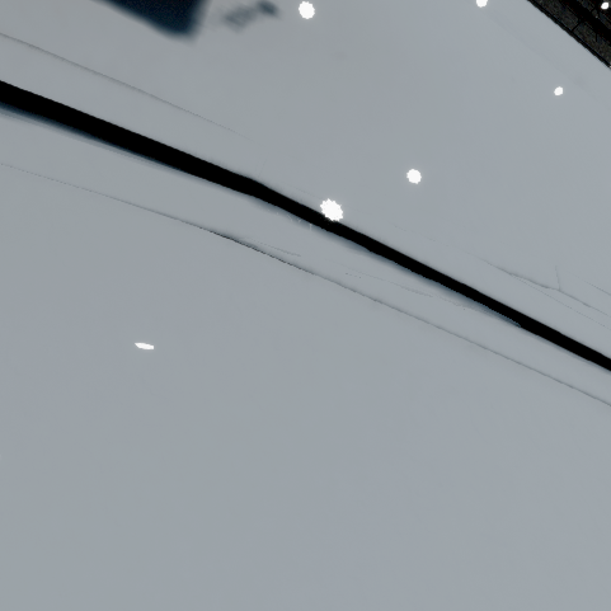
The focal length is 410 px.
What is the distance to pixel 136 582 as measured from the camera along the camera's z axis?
2.11 meters

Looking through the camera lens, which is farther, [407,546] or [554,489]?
[554,489]

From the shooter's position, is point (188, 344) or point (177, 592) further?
point (188, 344)

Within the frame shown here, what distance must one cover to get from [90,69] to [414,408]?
3.29 meters

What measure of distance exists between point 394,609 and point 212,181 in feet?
10.1

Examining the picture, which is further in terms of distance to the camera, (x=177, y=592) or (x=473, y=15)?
(x=473, y=15)

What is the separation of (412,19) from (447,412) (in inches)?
198

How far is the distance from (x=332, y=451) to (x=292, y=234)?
161cm

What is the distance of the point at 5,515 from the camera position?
202 centimetres

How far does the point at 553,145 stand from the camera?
5501 millimetres

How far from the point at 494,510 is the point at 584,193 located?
4605 millimetres

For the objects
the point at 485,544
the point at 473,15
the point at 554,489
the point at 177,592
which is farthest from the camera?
the point at 473,15

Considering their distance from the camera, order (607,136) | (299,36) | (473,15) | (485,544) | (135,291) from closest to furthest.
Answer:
(135,291) → (485,544) → (299,36) → (473,15) → (607,136)

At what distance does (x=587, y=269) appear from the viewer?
14.8 feet

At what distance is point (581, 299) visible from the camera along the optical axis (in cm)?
415

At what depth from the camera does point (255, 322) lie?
9.35ft

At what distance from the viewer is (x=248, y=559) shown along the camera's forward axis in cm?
232

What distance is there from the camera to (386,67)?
4.37 m

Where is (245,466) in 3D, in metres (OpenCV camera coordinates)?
(-0.34, 0.93, 2.47)

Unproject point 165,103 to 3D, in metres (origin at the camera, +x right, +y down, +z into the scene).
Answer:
(-0.97, -1.42, 2.88)

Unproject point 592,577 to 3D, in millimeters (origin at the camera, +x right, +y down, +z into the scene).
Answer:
(2311, 2179, 3181)

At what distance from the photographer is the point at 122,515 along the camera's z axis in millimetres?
2177

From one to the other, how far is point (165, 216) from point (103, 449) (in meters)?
1.49
